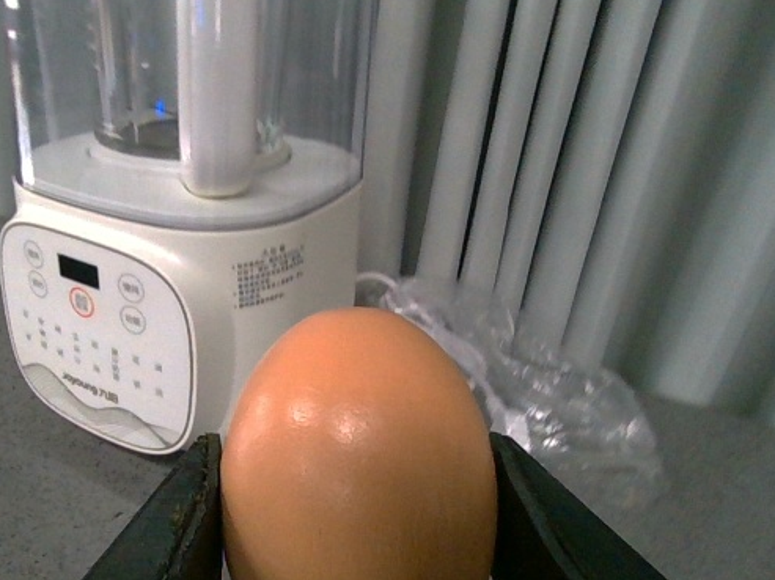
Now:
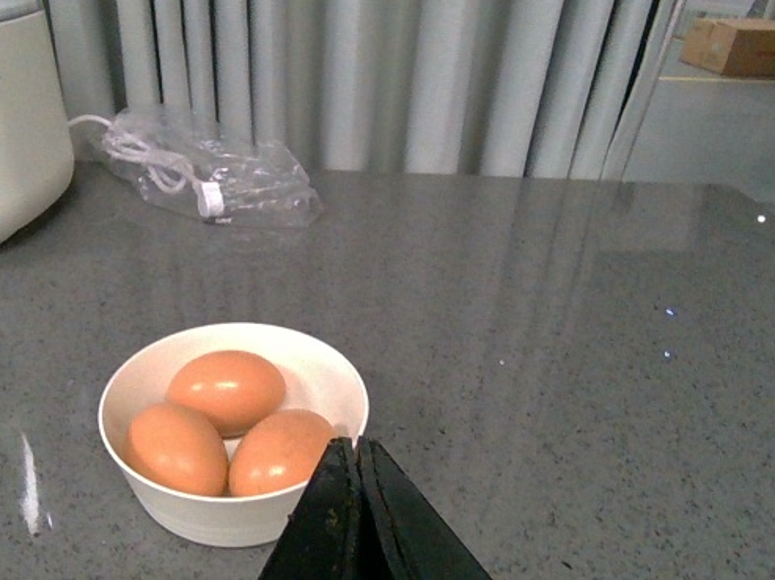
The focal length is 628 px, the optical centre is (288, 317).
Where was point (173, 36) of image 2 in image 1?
[497, 206]
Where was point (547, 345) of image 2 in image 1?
out of view
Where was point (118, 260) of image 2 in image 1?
hidden
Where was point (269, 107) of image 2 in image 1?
[598, 307]
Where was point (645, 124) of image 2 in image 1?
out of view
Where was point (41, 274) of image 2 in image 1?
hidden
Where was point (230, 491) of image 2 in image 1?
out of view
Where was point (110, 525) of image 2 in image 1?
out of view
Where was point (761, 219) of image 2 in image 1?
out of view
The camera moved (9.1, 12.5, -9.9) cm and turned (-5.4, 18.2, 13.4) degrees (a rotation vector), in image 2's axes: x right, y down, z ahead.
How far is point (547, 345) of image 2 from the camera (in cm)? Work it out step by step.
Match in image 1: out of view, so can't triangulate
Estimated depth ≈ 40.6 cm
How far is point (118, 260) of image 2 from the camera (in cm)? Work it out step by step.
Match in image 1: hidden, so can't triangulate
Estimated depth ≈ 50.0 cm
